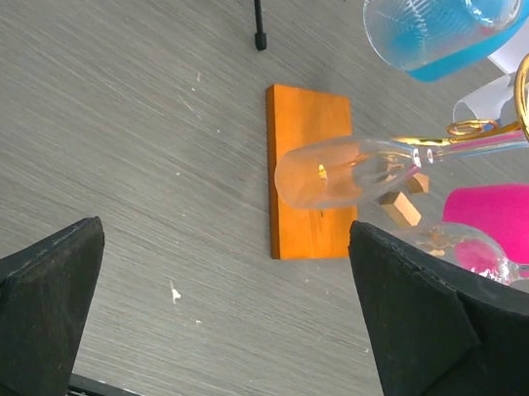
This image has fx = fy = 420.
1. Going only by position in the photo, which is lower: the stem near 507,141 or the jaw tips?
In the photo, the jaw tips appear lower than the stem near 507,141.
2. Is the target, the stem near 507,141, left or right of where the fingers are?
I'd say right.
